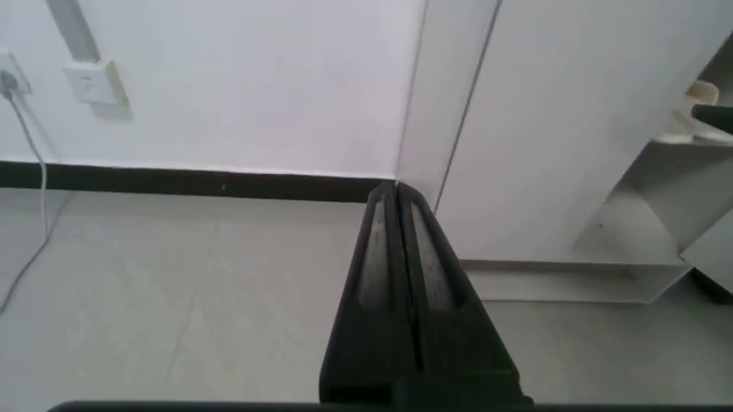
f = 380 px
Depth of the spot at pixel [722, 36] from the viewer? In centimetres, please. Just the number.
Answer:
32.6
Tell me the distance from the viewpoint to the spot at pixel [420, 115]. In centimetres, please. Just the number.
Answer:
52.5
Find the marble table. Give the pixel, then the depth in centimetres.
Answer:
no marble table in view
